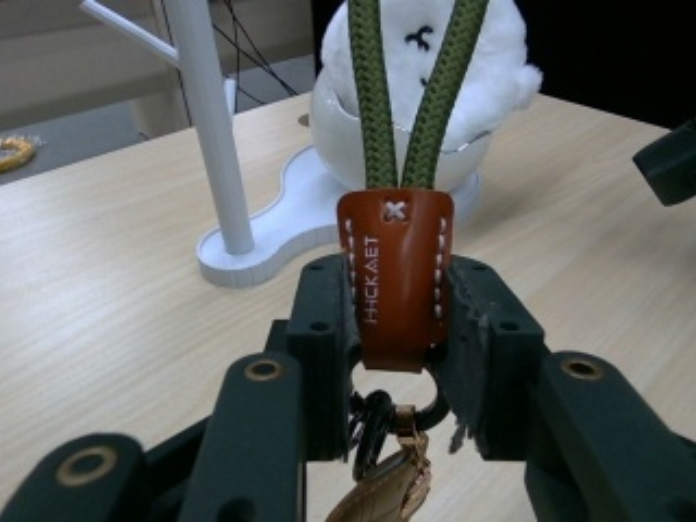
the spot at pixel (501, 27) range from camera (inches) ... 12.5
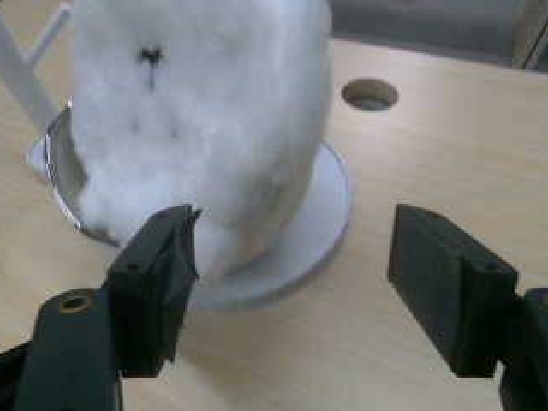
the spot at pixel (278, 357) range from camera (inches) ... 7.7
